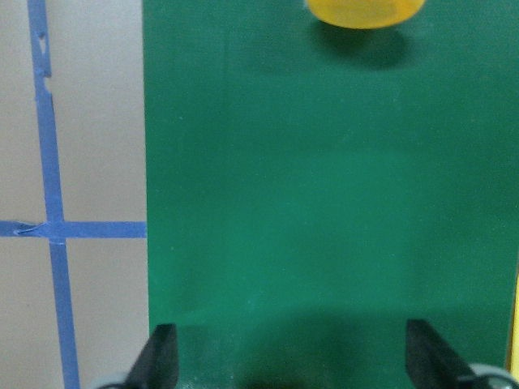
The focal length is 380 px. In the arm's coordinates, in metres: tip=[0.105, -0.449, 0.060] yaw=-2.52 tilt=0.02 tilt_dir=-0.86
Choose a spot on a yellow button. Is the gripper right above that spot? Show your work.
Yellow button: pixel (350, 14)
Spot straight below the gripper: (288, 330)
Gap right in the picture ≈ 0.023 m
Gap up in the picture ≈ 0.123 m
Picture right, in the arm's axes = (cos(yaw), sin(yaw)) = (cos(-2.52), sin(-2.52)) = (-0.813, -0.582)
Picture up, in the arm's axes = (-sin(yaw), cos(yaw)) = (0.582, -0.813)
Move = gap right × picture right + gap up × picture up = 0.023 × (-0.813, -0.582) + 0.123 × (0.582, -0.813) = (0.053, -0.113) m
Goal = tip + move = (0.105, -0.449) + (0.053, -0.113) = (0.158, -0.562) m
Length of the move = √(0.053² + (-0.113)²) = 0.125 m
Lined up (within 0.02 m)? 0.125 ≥ 0.02, so no
